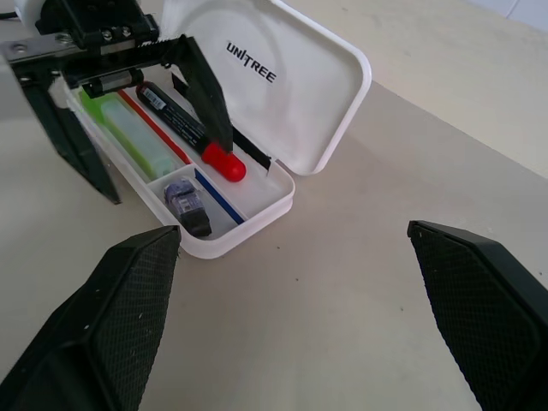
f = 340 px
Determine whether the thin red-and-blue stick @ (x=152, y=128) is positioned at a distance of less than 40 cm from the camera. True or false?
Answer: true
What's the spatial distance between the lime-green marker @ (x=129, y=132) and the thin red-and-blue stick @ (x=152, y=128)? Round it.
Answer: Somewhere around 3 cm.
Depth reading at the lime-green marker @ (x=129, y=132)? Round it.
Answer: Looks like 23 cm.
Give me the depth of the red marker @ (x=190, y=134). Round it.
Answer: About 25 cm from the camera.
